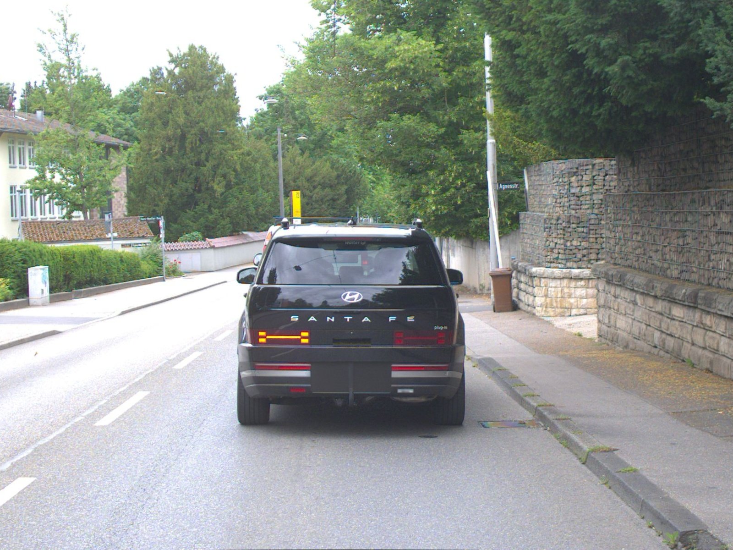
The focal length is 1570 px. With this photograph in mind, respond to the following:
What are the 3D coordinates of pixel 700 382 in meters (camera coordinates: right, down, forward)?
(3.29, 1.05, 15.52)

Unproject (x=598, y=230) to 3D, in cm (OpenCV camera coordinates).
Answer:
(429, -82, 2909)

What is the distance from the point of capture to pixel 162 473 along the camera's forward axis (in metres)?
10.6

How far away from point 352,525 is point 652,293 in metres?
11.6

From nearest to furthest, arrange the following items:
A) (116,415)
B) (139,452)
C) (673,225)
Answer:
(139,452)
(116,415)
(673,225)

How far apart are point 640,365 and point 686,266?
1.40 metres

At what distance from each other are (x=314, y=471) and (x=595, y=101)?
23.9 feet

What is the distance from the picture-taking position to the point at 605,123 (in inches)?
667

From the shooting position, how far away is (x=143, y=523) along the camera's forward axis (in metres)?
8.62

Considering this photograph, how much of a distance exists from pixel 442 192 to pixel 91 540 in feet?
118

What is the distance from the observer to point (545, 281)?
30.8 meters

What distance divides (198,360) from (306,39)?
28616mm

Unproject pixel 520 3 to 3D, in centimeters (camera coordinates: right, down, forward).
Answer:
(165, -290, 1693)

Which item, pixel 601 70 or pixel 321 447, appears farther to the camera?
pixel 601 70

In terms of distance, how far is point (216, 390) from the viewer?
54.0 feet

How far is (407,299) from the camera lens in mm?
11972

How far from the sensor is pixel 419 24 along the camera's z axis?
45022 millimetres

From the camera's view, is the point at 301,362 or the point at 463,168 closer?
the point at 301,362

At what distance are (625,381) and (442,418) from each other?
13.9 ft

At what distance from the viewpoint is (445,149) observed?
47.9m

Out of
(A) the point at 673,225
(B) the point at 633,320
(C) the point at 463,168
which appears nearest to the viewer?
(A) the point at 673,225

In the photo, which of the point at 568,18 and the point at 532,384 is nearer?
the point at 568,18

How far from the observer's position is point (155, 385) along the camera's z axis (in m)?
16.9
